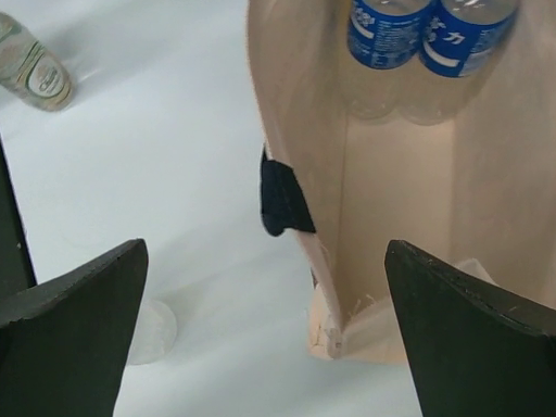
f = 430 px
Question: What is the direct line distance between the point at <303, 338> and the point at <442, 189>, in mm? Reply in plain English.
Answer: Taking depth into account, the point at <303, 338> and the point at <442, 189> are 208 mm apart.

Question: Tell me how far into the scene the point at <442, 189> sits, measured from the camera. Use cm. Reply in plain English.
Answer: The camera sees the point at <442, 189> at a depth of 44.3 cm.

